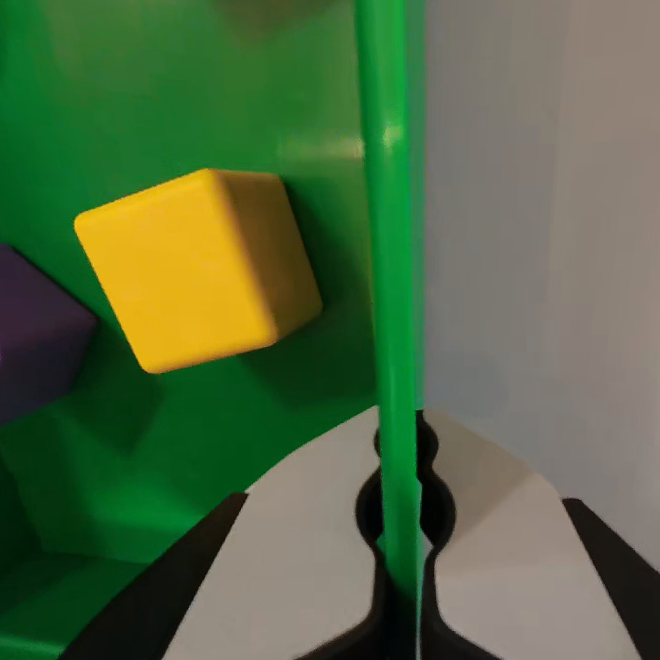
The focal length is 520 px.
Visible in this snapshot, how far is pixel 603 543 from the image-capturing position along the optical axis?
2.97 inches

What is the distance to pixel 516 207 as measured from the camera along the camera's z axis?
0.156 meters

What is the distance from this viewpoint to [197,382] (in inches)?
7.53

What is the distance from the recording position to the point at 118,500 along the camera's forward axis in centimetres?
21.7

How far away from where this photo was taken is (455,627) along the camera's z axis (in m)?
0.063

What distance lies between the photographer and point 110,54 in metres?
0.175

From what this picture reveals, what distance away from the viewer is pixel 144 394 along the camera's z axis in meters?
0.200

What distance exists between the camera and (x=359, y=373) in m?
0.167
